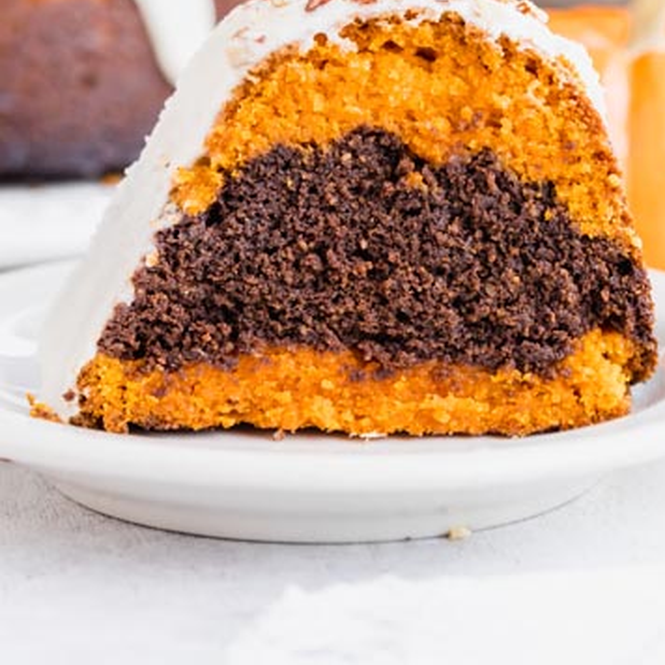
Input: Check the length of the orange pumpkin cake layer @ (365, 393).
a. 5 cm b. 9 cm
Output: b
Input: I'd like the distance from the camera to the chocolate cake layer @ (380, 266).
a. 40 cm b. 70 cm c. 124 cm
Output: a
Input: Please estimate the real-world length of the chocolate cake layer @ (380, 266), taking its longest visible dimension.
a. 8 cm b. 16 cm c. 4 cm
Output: a
